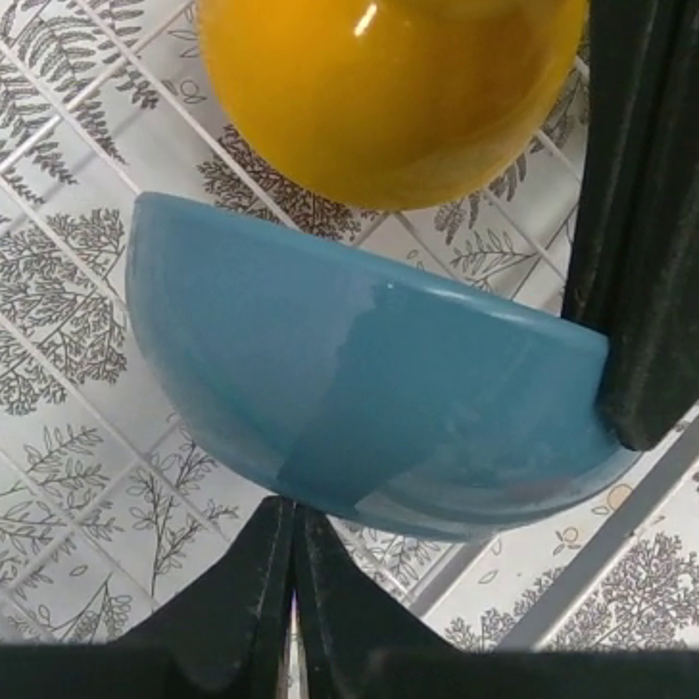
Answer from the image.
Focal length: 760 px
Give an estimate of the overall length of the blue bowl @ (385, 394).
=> Around 89 millimetres, longest side.
